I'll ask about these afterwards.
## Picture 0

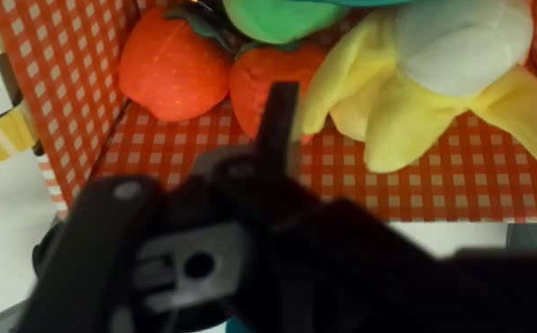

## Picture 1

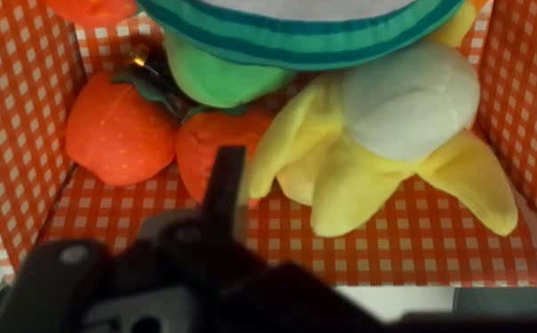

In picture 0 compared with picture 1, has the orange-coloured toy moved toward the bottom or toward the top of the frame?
Toward the top.
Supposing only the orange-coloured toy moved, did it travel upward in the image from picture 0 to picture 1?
No.
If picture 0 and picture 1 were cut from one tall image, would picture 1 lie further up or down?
Up.
